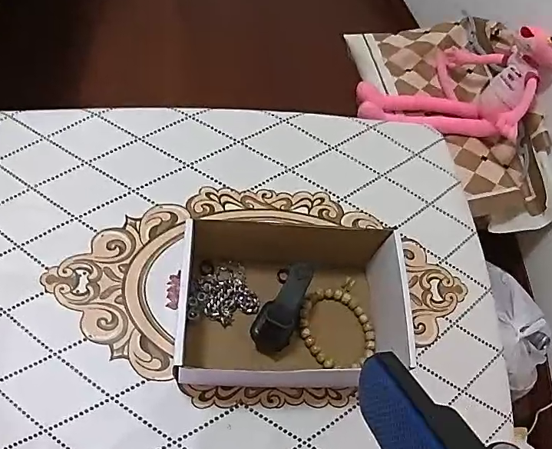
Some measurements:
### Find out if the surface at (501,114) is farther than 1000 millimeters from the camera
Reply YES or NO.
NO.

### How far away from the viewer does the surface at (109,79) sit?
About 1118 millimeters from the camera.

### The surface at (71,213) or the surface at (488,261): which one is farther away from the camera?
The surface at (488,261) lies farther out.

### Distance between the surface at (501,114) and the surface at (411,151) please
Just about 377 millimeters.

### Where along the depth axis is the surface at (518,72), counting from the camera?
Roughly 819 millimeters.

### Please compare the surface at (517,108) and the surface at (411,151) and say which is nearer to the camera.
The surface at (411,151) is in front.

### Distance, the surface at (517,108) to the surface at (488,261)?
Around 346 millimeters, point to point.

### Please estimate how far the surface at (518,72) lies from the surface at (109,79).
The distance is about 969 millimeters.

